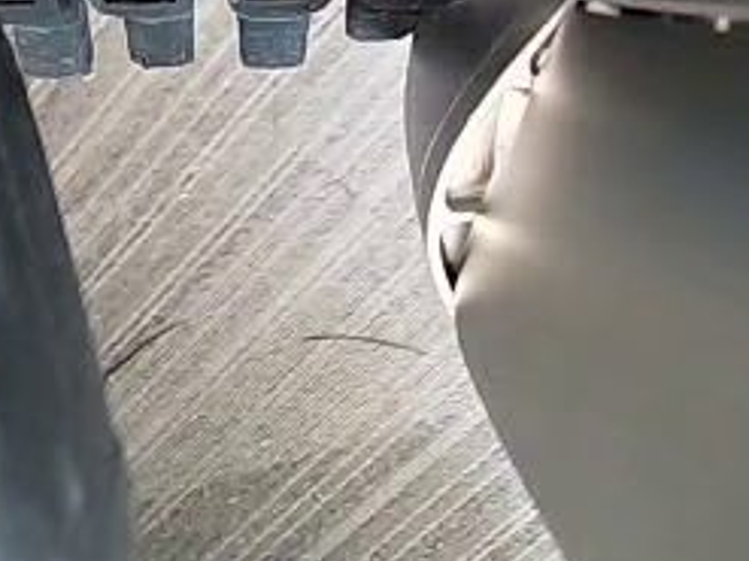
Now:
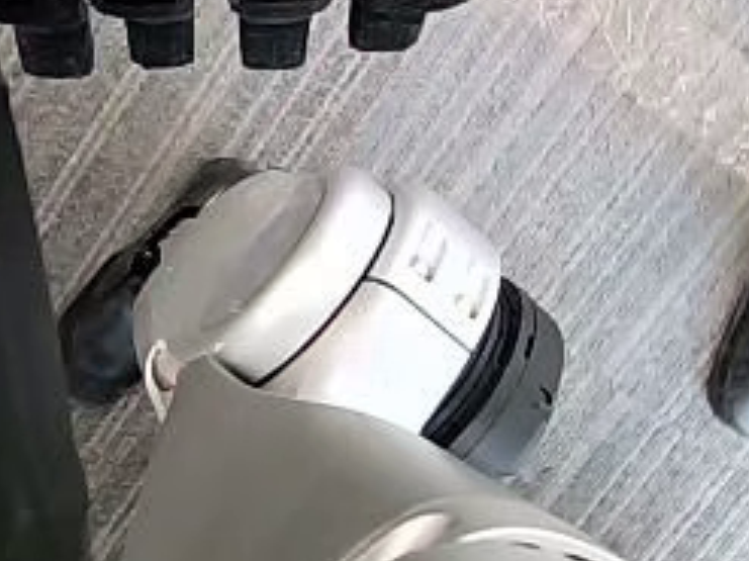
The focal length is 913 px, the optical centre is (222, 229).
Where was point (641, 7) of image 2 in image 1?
out of view
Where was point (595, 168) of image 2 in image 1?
hidden
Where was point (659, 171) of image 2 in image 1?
hidden
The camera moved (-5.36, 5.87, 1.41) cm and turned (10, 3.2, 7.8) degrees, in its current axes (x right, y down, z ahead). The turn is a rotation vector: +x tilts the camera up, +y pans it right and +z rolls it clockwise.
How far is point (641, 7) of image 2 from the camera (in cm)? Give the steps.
Same point in image 1: out of view, so can't triangulate
Estimated depth: about 56.0 cm
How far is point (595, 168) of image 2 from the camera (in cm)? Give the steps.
Same point in image 1: hidden, so can't triangulate
Estimated depth: about 57.4 cm
